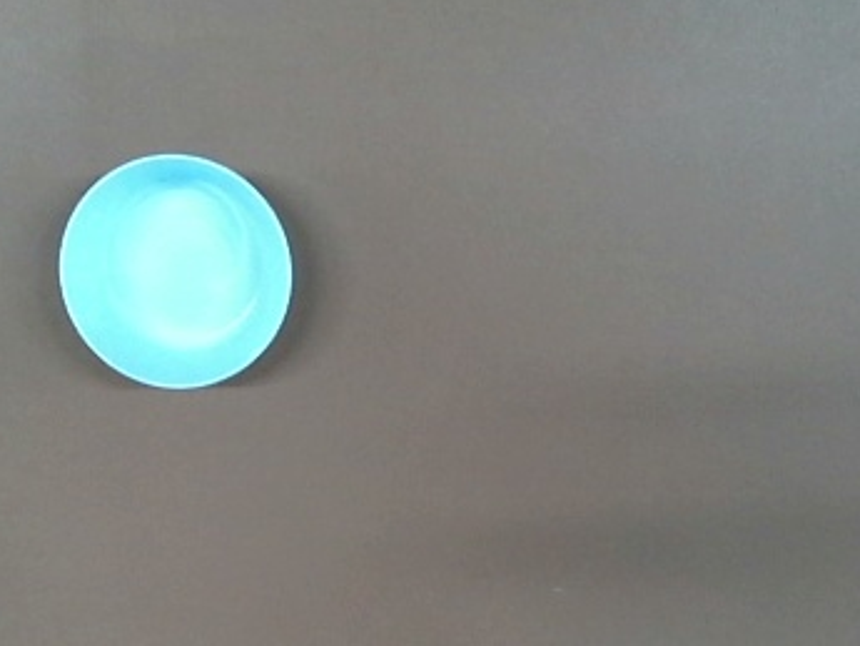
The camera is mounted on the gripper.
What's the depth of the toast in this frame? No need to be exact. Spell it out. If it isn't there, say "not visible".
not visible
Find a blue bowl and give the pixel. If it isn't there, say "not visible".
<173, 273>
